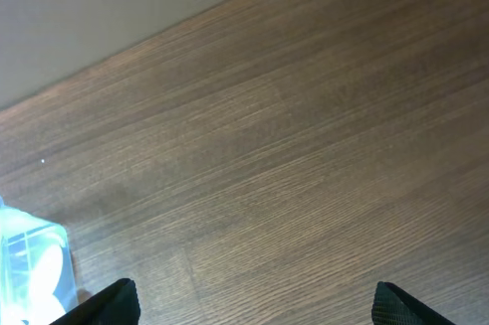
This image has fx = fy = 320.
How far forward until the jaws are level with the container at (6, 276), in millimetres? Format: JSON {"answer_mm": 126}
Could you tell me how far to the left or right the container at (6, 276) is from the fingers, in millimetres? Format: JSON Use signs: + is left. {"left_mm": 199}
